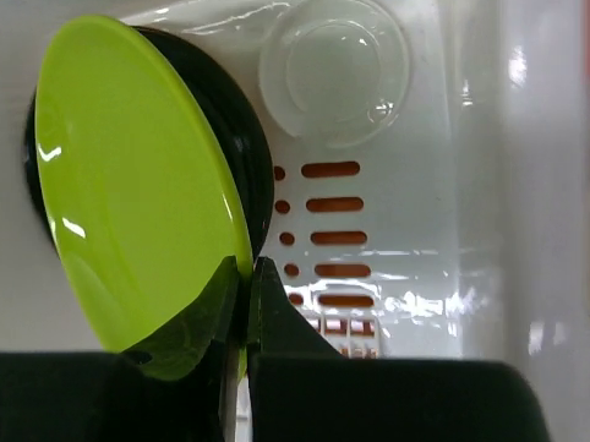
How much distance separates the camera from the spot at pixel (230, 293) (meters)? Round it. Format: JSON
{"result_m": 0.11}
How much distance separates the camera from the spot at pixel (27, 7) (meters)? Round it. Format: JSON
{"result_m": 0.21}
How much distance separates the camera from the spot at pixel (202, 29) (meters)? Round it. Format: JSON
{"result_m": 0.24}
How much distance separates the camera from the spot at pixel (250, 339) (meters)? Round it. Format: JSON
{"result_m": 0.09}
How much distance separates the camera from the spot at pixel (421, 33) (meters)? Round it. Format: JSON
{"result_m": 0.21}
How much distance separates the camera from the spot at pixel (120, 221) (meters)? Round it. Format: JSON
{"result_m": 0.21}
